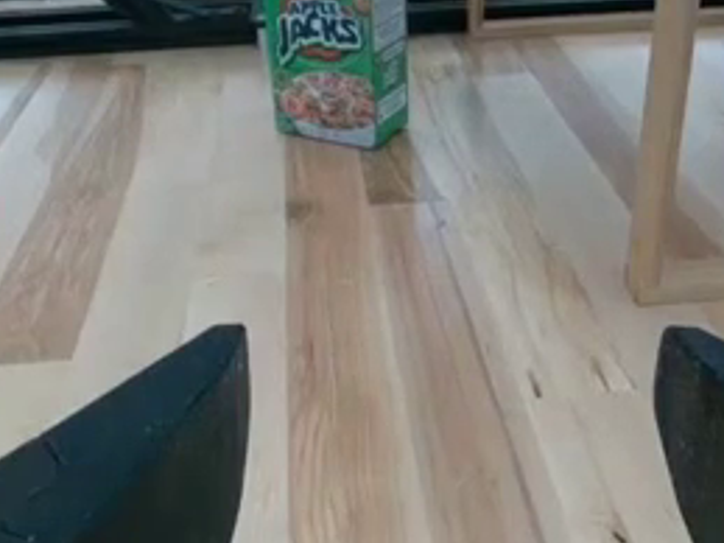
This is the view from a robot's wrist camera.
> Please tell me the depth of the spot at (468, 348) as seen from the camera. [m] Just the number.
0.376
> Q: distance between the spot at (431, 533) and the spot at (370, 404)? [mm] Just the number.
66
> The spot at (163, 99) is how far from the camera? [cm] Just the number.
62.7
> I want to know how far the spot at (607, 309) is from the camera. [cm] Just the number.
39.3
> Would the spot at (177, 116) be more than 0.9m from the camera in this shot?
no
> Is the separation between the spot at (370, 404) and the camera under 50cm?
yes
